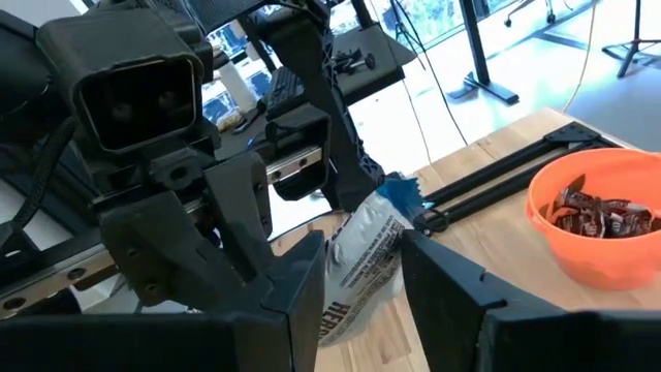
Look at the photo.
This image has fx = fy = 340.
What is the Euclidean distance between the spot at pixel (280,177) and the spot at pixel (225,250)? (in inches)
Best guess: 2.2 inches.

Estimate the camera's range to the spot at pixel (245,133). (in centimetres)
It's roughly 124.6 centimetres from the lens.

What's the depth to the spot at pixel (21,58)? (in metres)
0.164 metres from the camera.

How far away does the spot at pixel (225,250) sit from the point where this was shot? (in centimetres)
15.8 centimetres, roughly.

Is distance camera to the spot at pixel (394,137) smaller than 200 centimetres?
No.

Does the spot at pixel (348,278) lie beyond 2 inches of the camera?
Yes.

